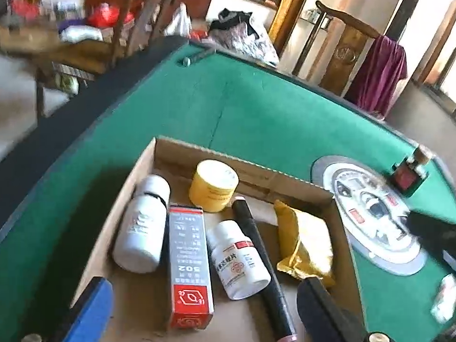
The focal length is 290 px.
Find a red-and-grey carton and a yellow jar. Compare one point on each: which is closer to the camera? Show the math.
Red-and-grey carton: pixel (190, 265), depth ~ 19.4 cm
Yellow jar: pixel (214, 185), depth ~ 25.5 cm
Comparison: 19.4 < 25.5
Answer: red-and-grey carton
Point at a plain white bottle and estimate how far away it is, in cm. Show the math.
Location: (143, 222)
Opposite edges: (122, 216), (165, 230)
Size in the image = sqrt((165 - 122)**2 + (230 - 216)**2) = 45 px
True size ~ 3.3 cm
Depth = focal length * true size / size in the image = 290 * 3.3 / 45 = 21.3 cm
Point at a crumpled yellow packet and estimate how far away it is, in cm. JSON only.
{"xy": [306, 246], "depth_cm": 24.1}
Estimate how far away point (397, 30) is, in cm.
137.1
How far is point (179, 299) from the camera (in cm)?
17.4
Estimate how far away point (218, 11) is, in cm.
190.1
